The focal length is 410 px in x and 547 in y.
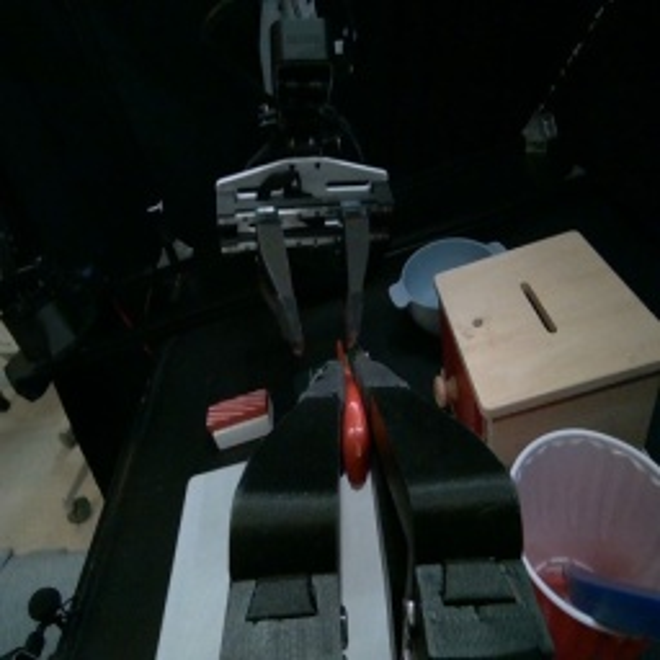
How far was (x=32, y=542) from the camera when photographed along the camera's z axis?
1.28 m

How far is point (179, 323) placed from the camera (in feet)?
2.33

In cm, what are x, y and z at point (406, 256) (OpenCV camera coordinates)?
(12.6, -9.2, 66.7)

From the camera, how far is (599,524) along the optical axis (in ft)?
0.98

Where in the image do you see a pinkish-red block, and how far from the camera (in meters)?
[238, 421], 0.506 meters

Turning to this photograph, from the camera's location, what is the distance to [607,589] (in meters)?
0.21

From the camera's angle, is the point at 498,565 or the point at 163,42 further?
the point at 163,42

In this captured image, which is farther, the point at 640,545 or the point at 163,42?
the point at 163,42

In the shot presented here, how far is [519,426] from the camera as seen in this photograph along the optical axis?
32.6 centimetres

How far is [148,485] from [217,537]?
0.13m

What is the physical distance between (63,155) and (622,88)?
843 mm

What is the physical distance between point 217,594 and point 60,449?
1.51m

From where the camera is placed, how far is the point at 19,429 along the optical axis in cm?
172.5

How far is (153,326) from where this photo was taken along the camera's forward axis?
70.6cm

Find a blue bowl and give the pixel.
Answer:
[452, 266]

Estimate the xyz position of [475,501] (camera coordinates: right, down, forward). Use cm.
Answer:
(2.6, 2.3, 7.2)

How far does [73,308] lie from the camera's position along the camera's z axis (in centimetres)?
63.7

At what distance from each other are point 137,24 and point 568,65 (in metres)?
0.70

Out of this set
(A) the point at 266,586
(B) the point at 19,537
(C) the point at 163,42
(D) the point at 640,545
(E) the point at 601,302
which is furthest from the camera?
(B) the point at 19,537
